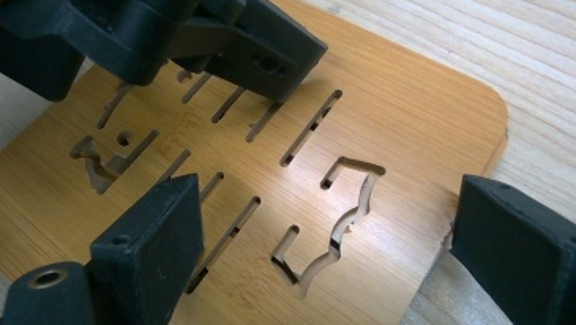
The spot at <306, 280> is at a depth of 3.9 inches.
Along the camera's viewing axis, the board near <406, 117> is 4.6 inches out.
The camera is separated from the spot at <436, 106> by 4.6 inches.
